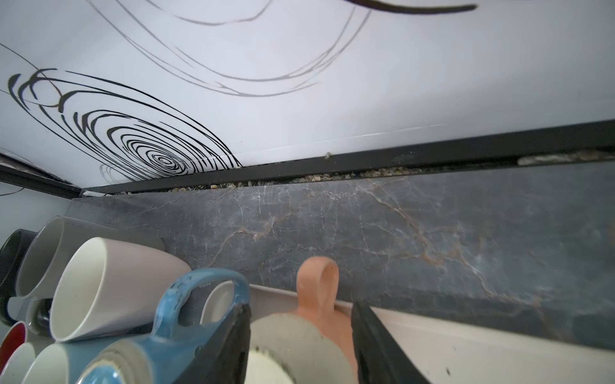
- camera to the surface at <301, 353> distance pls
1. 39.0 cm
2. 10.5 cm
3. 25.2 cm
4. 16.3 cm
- 2.
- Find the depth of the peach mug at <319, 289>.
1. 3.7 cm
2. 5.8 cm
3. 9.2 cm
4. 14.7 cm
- 4.
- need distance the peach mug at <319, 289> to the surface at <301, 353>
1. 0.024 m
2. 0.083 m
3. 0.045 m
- 3.
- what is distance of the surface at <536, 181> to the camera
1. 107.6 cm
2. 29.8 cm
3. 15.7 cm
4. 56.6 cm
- 3.
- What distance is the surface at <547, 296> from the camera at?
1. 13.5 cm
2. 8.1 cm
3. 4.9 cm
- 1.
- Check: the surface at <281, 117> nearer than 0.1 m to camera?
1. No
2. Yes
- 1.
